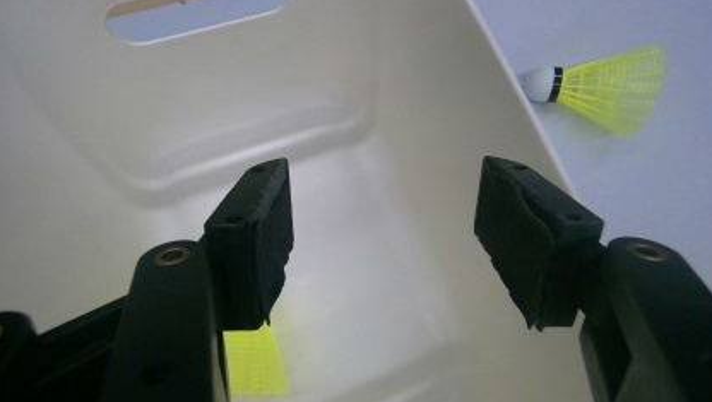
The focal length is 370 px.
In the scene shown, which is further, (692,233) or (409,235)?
(692,233)

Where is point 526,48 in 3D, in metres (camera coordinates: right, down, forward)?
(0.144, -0.128, 0.310)

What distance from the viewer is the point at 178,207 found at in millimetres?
243

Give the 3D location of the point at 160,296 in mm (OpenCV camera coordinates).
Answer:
(-33, 16, 63)

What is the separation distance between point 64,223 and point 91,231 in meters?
0.02

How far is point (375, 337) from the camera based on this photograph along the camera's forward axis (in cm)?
23.5

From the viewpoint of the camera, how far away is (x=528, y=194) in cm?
8.5

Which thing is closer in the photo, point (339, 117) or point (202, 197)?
point (202, 197)

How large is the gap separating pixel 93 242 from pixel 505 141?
0.783 ft

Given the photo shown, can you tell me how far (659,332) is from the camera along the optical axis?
0.177ft

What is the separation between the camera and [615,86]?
0.839 ft

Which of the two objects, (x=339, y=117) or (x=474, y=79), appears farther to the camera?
(x=339, y=117)

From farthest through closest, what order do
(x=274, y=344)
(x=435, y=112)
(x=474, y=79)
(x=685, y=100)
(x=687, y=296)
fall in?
(x=685, y=100) → (x=274, y=344) → (x=435, y=112) → (x=474, y=79) → (x=687, y=296)

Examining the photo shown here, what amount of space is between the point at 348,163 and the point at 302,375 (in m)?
0.14

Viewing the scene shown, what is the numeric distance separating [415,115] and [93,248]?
209 millimetres

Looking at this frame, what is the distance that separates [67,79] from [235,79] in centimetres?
8.1

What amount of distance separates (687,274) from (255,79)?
0.22m

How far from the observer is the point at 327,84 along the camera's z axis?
0.831ft

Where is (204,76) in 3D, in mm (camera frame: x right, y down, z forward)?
(-86, -71, 210)

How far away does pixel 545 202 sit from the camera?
0.261 feet

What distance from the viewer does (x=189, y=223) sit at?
0.790 ft

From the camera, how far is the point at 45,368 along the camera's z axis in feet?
0.20

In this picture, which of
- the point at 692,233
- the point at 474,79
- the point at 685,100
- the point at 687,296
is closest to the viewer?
the point at 687,296
